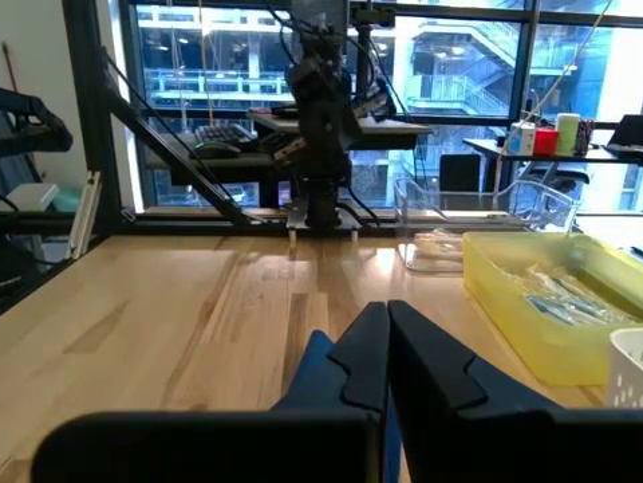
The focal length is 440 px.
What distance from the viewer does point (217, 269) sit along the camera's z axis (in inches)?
24.77

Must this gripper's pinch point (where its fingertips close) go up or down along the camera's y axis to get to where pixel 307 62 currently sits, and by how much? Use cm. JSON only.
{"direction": "up", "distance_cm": 25.4}

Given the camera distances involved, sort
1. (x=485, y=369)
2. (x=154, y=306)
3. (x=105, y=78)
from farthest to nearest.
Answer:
(x=105, y=78) → (x=154, y=306) → (x=485, y=369)

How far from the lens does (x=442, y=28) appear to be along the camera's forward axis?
358.4 centimetres

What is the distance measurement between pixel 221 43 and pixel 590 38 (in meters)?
3.098

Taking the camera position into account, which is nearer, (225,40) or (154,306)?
(154,306)

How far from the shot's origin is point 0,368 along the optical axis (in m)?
0.407

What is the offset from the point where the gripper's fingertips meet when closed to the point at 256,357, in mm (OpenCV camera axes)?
(-80, 94, 318)

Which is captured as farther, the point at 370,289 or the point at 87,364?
the point at 370,289

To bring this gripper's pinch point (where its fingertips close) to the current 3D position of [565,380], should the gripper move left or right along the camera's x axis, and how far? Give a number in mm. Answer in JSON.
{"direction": "right", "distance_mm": 202}

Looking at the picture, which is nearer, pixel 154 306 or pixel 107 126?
pixel 154 306

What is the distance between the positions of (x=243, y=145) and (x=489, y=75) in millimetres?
3232

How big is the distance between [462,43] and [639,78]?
1.690m

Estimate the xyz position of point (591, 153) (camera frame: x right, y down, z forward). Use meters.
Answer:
(1.534, -0.499, 2.350)

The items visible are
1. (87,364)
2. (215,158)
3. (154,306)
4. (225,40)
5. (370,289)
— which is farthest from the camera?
(225,40)

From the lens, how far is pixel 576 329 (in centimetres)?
35.2

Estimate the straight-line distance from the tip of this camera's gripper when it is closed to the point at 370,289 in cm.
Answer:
46.7

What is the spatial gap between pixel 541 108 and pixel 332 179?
143.41 inches

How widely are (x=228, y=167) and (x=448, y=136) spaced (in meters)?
3.164

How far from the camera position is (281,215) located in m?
0.850

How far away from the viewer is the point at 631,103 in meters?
3.773

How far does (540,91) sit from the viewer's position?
374.6 centimetres

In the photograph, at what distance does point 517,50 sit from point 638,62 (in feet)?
3.736

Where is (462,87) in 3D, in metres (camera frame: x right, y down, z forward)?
(1.250, -1.354, 3.743)

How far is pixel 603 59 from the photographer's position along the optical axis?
144.20 inches

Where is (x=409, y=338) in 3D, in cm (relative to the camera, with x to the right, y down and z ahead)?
(1.7, 1.8, 8.1)

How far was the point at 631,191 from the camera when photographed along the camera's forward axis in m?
3.839
